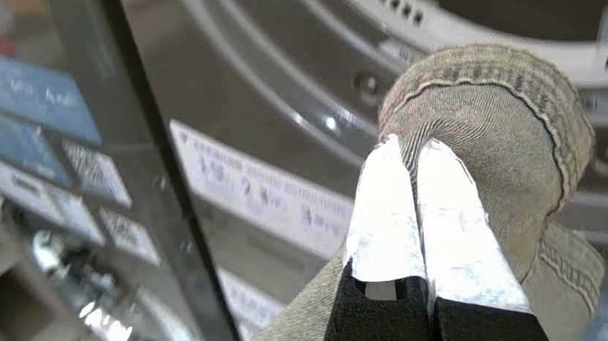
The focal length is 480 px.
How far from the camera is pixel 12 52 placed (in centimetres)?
58.6

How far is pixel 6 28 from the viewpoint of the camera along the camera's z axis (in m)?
0.559

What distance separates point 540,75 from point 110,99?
514mm

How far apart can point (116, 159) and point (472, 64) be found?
1.834ft

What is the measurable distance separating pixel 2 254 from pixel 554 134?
1586 millimetres

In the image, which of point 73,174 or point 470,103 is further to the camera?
point 73,174

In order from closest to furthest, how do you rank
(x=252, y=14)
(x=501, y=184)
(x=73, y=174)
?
(x=501, y=184)
(x=252, y=14)
(x=73, y=174)

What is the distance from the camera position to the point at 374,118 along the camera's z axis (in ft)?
1.169

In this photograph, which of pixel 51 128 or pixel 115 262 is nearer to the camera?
pixel 51 128

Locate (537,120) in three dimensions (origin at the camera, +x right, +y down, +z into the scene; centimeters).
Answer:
(7.3, -1.6, 14.0)

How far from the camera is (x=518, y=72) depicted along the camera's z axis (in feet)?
0.470

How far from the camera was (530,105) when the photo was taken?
5.49 inches

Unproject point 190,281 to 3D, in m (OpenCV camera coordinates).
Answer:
(-0.179, 0.178, 0.800)

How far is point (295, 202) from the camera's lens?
1.401ft

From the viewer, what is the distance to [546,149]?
139 mm

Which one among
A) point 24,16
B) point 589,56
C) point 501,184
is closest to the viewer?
point 501,184

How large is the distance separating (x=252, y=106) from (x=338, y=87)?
0.073 metres

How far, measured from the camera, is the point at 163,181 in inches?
25.75

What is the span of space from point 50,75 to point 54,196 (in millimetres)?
300

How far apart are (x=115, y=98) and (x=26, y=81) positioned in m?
0.129

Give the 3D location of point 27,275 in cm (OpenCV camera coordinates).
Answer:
(-78.7, 30.3, 149.4)

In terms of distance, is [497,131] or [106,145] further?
[106,145]

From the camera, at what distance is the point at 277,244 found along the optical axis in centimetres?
49.6
